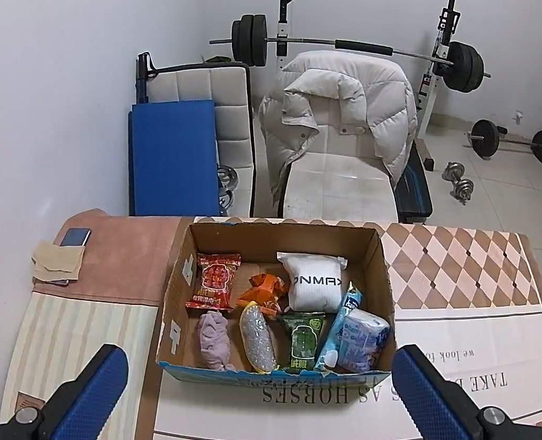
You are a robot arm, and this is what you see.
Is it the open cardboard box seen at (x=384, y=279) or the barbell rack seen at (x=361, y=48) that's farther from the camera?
The barbell rack
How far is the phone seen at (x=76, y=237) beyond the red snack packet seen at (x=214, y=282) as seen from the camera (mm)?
118 mm
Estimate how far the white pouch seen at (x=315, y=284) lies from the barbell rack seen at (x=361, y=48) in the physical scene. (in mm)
1603 mm
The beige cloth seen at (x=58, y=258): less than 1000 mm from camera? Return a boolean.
True
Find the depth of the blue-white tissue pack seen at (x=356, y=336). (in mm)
429 mm
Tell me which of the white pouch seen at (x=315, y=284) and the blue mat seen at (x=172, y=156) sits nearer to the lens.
The white pouch
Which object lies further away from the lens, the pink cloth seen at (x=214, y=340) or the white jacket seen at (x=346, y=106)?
The white jacket
